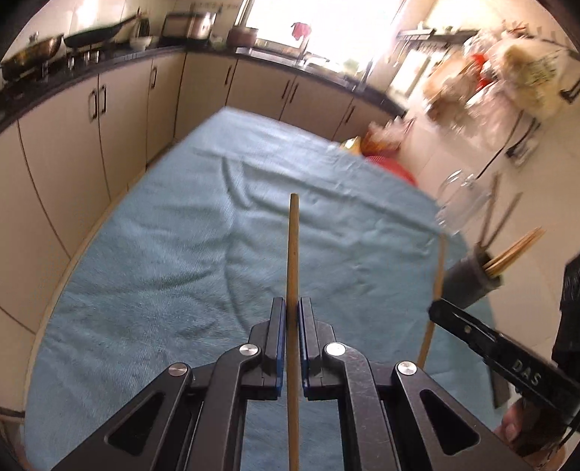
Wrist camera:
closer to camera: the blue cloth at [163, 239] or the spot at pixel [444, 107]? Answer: Going with the blue cloth at [163, 239].
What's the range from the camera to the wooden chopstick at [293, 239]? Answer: I'd estimate 6 inches.
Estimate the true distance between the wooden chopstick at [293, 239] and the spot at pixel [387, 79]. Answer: About 76 inches apart.
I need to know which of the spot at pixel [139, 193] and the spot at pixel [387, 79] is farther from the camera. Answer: I think the spot at pixel [387, 79].
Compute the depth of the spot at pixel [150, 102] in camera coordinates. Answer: Somewhere near 37 inches.
